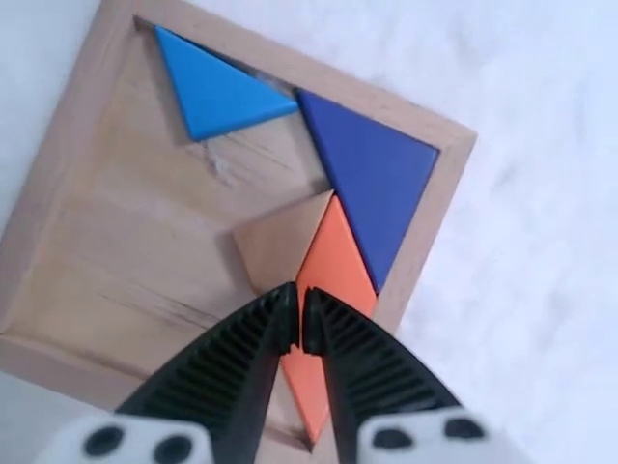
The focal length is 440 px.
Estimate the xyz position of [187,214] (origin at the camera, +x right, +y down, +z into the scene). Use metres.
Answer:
(-0.037, -0.004, 0.139)

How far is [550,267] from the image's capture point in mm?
149

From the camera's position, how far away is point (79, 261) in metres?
0.137

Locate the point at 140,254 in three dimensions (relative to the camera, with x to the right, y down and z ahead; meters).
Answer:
(-0.051, 0.009, 0.138)

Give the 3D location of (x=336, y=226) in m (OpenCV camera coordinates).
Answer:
(0.010, 0.000, 0.134)

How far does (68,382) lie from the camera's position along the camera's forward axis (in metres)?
0.135

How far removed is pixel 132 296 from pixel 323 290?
0.200 feet

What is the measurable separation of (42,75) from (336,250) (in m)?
0.106

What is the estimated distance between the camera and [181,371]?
0.091m

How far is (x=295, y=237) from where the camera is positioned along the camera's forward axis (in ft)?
0.439

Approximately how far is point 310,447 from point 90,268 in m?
0.090

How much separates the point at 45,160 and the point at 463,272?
5.40 inches

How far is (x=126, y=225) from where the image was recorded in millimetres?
138

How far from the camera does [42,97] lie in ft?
0.451

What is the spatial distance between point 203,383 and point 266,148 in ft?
0.253

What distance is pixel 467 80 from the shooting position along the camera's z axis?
0.146m

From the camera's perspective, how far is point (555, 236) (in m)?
0.149

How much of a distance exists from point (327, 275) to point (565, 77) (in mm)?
105
